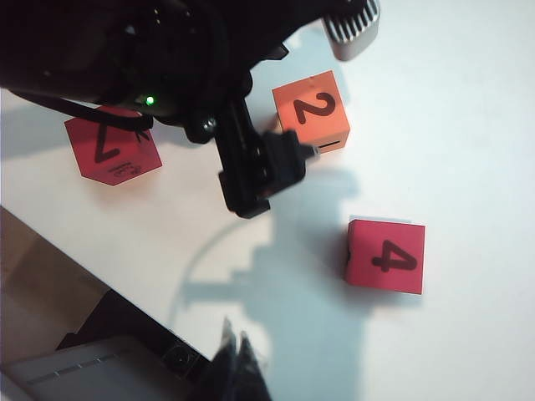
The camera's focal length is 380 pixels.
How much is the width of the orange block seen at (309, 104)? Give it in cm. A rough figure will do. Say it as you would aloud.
Five centimetres
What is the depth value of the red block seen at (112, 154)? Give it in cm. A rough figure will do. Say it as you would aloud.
Thirty-one centimetres
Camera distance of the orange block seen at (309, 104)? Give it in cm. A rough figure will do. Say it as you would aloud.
Thirty centimetres
